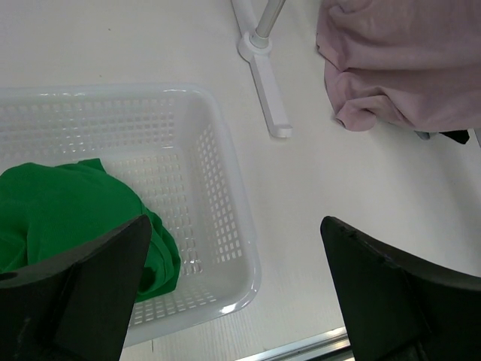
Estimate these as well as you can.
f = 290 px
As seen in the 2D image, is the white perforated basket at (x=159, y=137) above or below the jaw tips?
above
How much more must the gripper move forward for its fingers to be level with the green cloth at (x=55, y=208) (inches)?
3.1
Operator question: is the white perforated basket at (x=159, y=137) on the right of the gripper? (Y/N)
N
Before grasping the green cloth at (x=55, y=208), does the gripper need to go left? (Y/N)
Y
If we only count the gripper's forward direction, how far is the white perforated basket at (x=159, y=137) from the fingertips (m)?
0.227
